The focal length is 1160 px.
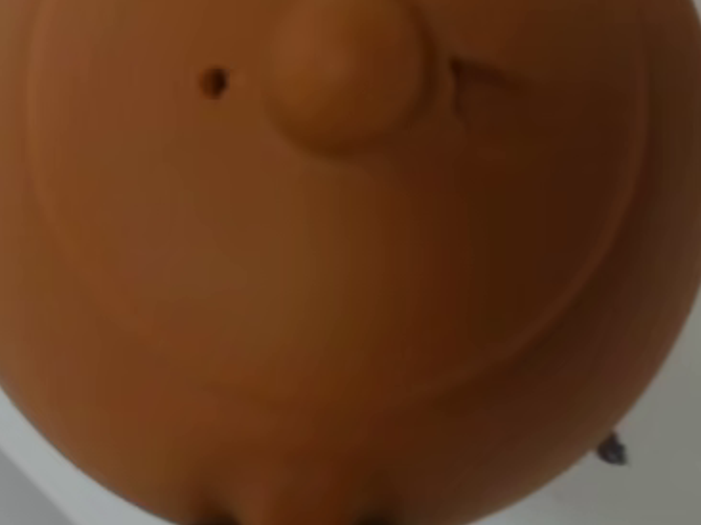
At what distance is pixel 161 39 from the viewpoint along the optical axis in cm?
9.7

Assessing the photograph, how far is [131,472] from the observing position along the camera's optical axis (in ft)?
0.35

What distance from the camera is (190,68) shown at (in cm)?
9.7

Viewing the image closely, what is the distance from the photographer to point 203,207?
97 millimetres

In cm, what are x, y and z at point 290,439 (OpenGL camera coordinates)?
(-0.5, -1.5, -9.9)

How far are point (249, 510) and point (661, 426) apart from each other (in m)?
0.15

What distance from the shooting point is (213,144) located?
96 mm

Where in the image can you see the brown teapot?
[316, 167]

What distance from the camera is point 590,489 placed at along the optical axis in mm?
258

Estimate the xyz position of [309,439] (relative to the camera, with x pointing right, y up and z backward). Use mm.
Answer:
(-4, -15, -99)

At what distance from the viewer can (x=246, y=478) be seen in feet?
0.33

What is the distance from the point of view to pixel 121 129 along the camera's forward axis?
98mm

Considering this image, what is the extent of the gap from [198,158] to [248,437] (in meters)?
0.02

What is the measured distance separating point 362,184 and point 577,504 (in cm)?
18.3
